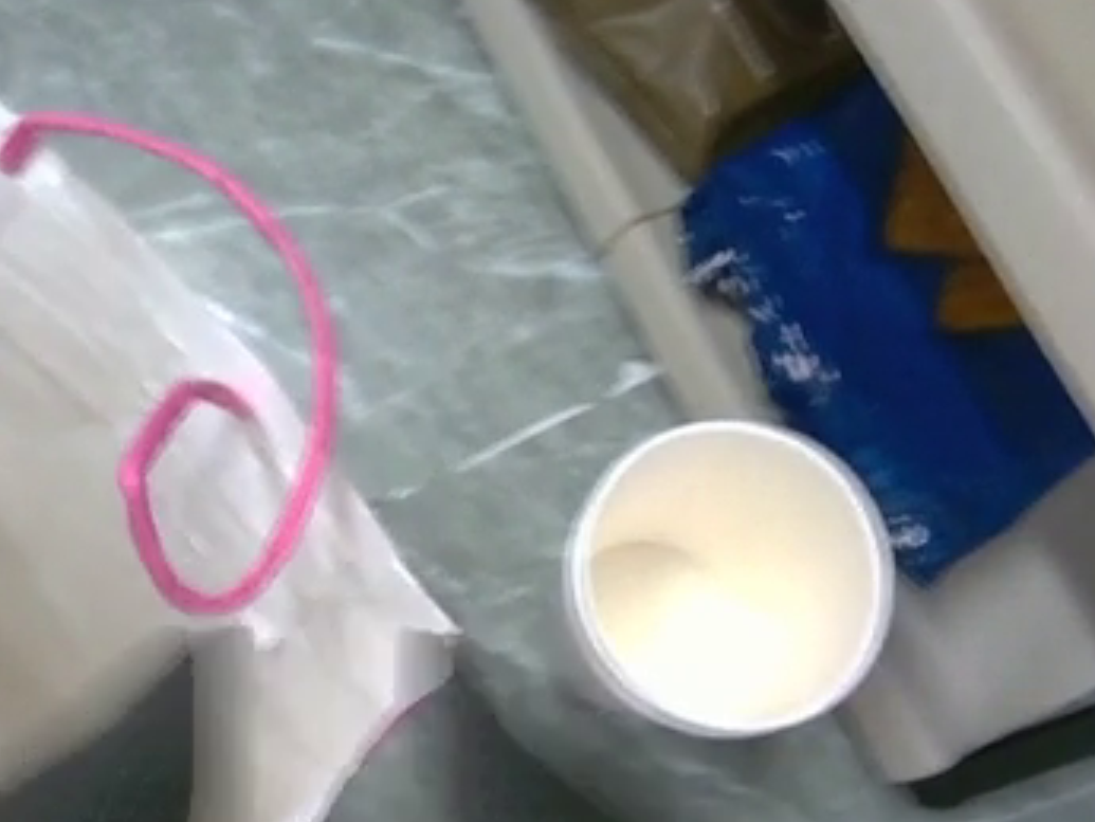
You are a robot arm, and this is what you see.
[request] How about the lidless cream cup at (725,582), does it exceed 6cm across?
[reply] Yes.
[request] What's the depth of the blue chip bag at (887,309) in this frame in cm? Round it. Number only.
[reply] 44
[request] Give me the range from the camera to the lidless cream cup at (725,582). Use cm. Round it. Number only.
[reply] 36
